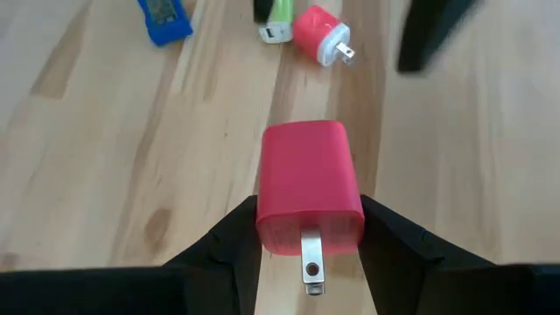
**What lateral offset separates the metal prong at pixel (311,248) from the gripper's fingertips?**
left: 0.1 inches

